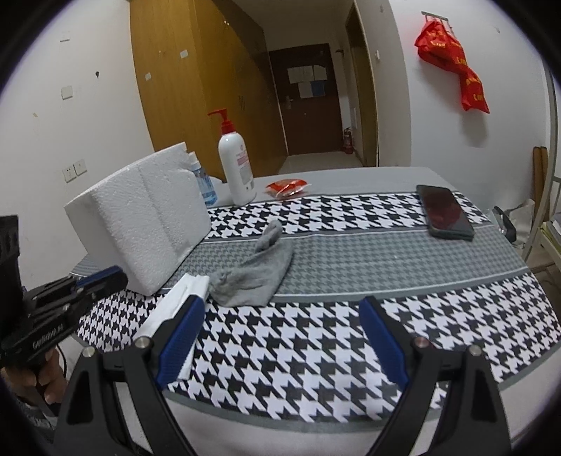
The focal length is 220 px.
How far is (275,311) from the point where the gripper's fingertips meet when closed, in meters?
0.084

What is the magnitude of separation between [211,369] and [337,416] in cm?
11.4

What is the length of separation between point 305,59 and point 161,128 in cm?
289.0

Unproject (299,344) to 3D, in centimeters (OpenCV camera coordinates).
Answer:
(1.6, 9.1, 17.0)

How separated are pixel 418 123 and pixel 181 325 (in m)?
1.407

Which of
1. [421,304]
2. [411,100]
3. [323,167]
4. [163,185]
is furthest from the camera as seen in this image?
[323,167]

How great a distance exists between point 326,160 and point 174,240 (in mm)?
3319

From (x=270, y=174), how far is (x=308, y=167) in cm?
67.6

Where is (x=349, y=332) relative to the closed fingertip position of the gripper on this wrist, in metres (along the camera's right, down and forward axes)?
(0.059, 0.046, 0.040)

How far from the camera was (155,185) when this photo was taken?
242 mm

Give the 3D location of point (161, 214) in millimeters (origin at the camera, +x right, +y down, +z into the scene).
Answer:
(-161, -33, 257)

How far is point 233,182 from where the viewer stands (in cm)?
39.9

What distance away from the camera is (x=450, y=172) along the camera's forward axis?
1.041 metres

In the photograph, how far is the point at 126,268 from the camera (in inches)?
8.61

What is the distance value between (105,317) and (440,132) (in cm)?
161.3

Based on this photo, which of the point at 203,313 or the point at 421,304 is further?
the point at 421,304

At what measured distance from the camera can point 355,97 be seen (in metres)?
2.359

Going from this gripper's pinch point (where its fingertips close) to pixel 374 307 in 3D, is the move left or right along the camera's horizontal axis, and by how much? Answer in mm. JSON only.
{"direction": "right", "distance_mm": 45}

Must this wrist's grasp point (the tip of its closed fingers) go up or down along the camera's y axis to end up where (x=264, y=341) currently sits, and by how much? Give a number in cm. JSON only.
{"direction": "down", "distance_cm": 5.6}

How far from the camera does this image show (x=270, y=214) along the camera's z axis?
1.229 feet

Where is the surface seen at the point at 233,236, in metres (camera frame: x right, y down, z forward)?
(-0.076, -0.004, 0.338)

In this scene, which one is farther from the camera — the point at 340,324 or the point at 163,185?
the point at 163,185

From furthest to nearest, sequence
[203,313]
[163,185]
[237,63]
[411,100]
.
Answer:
[237,63] → [411,100] → [163,185] → [203,313]

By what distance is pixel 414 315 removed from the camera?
164mm

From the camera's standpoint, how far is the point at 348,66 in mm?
2221

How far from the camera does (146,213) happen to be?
0.758 ft
